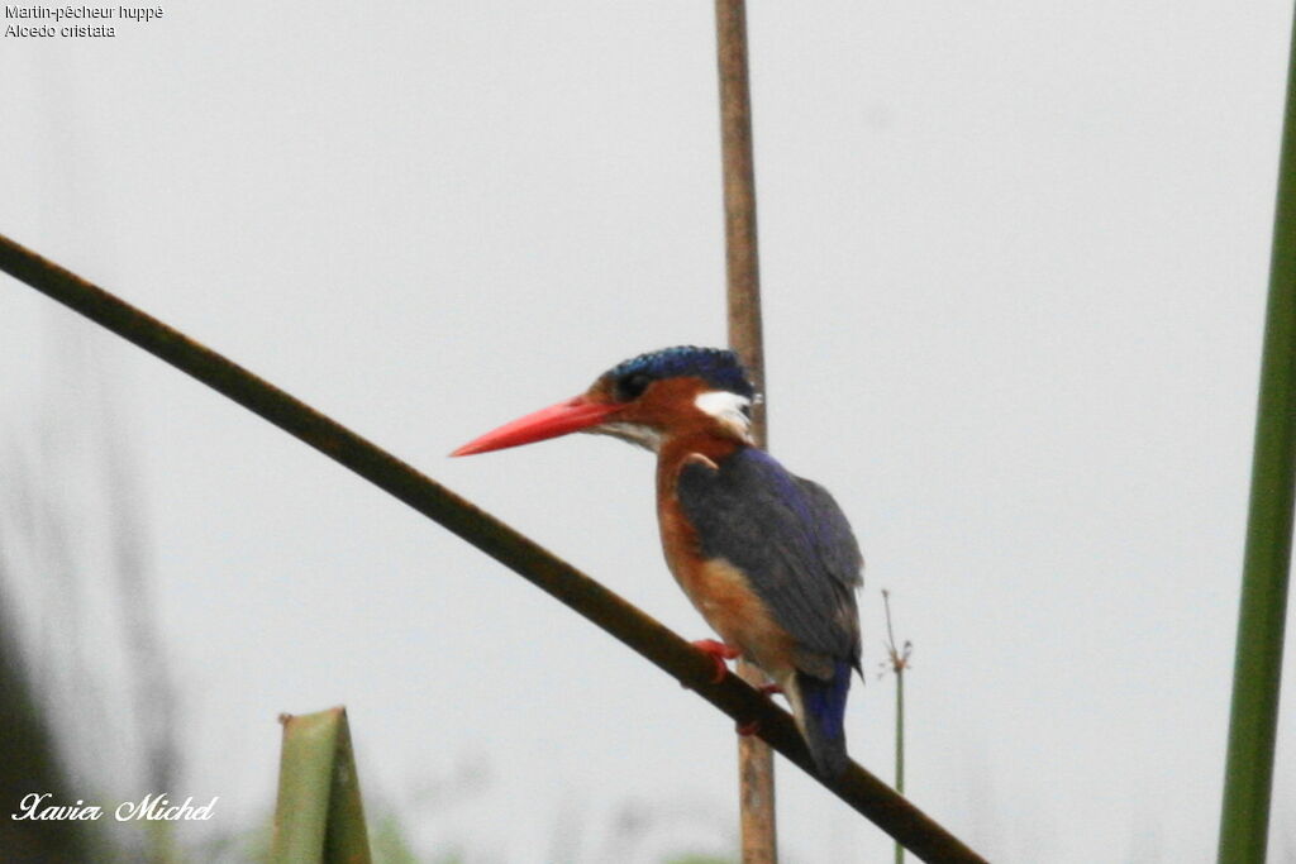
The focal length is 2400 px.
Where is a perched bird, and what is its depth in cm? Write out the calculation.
Position in the image: (733, 525)
Edge pixels: (615, 366), (846, 762)
Size in pixels = sqrt((846 - 615)^2 + (762 - 366)^2) = 458 px
Actual size ≈ 9.4 cm
Distance = focal length * actual size / size in pixels = 2400 * 9.4 / 458 = 49.3 cm
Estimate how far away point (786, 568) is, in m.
0.472
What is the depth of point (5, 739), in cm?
30.8
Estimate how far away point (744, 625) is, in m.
0.469
